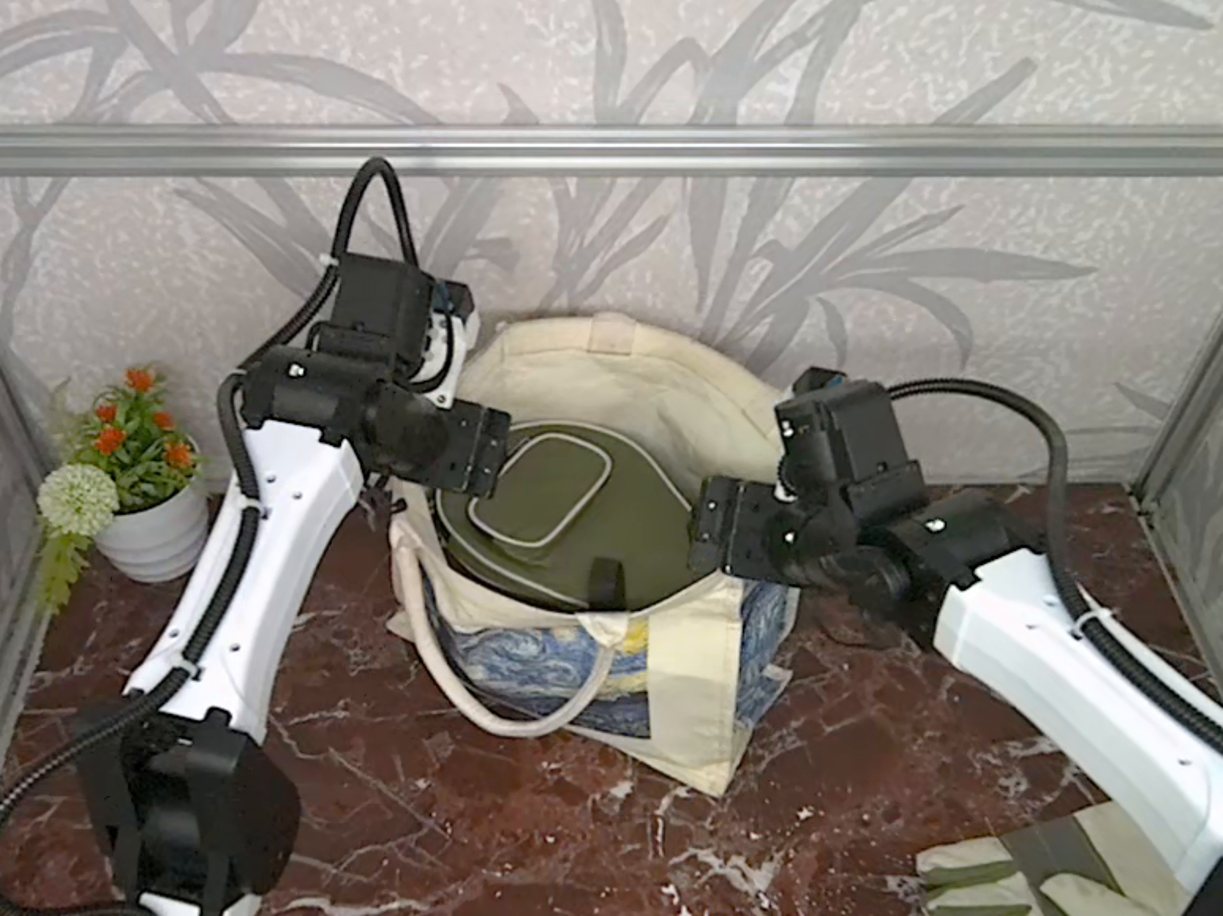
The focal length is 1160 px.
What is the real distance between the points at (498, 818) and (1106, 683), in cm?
56.5
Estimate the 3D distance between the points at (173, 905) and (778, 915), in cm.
50.4
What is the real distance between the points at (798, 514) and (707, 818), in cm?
34.5
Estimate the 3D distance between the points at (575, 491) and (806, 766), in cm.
31.7
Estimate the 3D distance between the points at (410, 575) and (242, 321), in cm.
38.5
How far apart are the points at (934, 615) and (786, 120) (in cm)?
54.7
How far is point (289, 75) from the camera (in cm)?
92.9
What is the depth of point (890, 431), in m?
0.659
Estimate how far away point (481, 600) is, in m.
0.824
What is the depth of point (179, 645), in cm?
59.6
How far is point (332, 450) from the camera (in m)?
0.648
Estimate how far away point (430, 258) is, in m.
1.069
